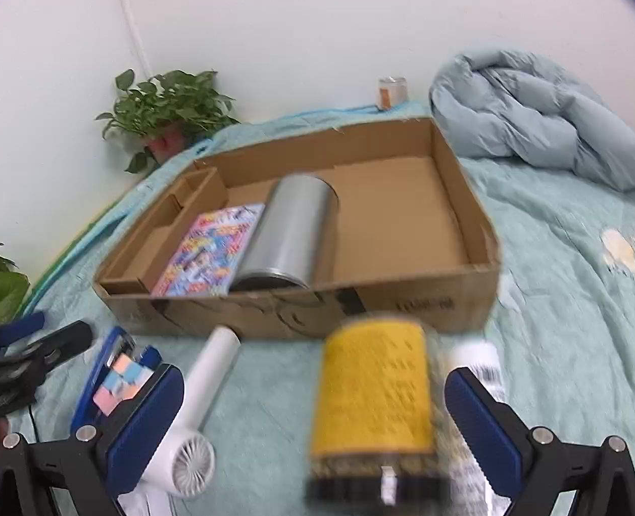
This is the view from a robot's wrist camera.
Measured from the camera, the spot at column 260, row 54 sits behind the spot at column 259, row 327 by 24.3 inches.
The camera sees the spot at column 369, row 458 at a depth of 4.3 inches.
Of the spot at column 351, row 401 and the spot at column 494, row 363, nearest the camera position is the spot at column 351, row 401.
The range from the camera to the spot at column 382, row 352 is 5.9 inches.
